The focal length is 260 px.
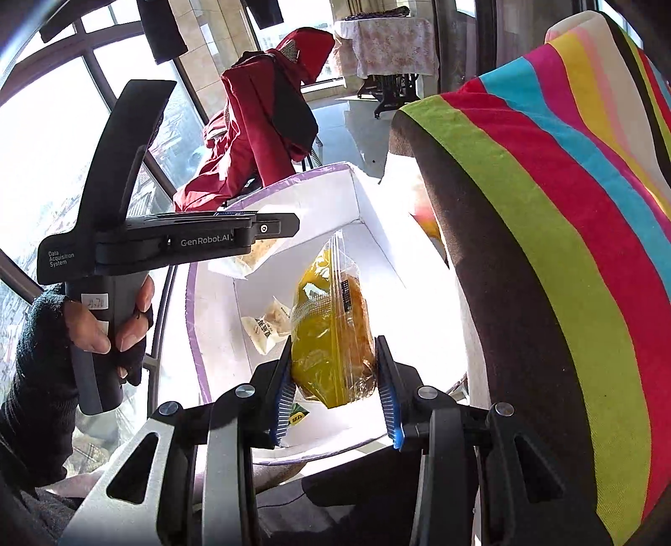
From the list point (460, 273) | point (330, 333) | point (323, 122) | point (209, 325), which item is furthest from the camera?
point (323, 122)

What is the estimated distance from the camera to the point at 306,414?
27.2 cm

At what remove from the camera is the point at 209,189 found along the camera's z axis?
0.736 m

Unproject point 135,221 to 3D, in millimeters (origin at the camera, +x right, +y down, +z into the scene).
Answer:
(-98, -28, 95)

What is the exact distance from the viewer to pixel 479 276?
103 mm

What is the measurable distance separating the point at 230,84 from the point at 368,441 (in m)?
0.643

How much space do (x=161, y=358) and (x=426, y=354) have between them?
97.0cm

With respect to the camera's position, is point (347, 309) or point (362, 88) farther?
point (362, 88)

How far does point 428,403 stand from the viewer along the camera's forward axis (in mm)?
71

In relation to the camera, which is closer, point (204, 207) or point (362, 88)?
point (204, 207)

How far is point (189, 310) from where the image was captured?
26.4cm

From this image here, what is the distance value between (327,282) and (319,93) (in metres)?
2.650

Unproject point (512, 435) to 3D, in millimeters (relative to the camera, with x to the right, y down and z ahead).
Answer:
(51, 45, 52)

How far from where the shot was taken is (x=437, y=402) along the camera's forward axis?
0.072 metres

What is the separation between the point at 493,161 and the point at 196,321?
314mm

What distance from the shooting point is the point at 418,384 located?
0.083 m

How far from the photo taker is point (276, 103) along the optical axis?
0.523 m

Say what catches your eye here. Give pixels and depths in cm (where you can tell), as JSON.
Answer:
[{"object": "yellow-and-clear bread bag", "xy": [331, 331]}, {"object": "box", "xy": [289, 180], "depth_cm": 34.4}]
